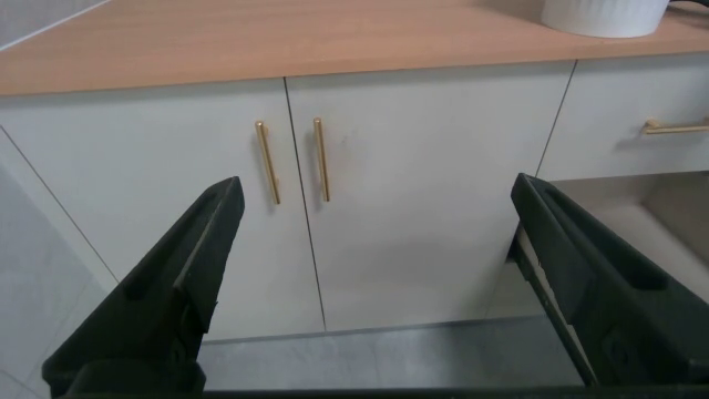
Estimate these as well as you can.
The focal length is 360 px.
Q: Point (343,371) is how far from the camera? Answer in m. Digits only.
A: 0.910
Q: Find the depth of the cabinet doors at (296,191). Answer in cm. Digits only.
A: 56.7
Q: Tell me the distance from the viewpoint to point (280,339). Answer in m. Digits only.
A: 0.963
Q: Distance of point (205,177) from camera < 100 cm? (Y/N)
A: Y.
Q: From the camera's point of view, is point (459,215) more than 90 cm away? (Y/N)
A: N.
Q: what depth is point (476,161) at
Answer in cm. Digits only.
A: 57.3
